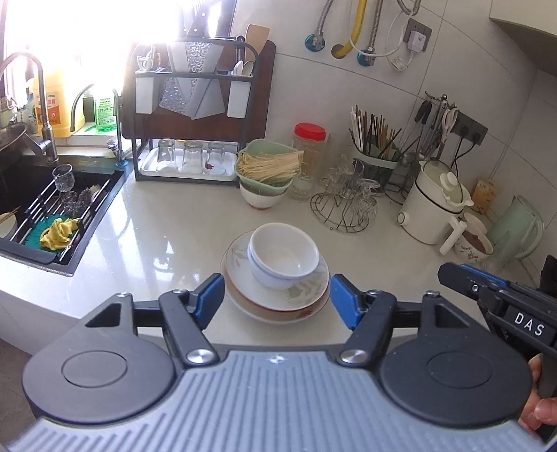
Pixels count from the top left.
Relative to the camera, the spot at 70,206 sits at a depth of 564 mm.
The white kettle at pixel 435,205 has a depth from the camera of 610 mm.
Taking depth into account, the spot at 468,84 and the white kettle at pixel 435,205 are 539 mm apart.
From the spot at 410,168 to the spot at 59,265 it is 1046 mm.
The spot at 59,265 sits 374 mm from the camera.
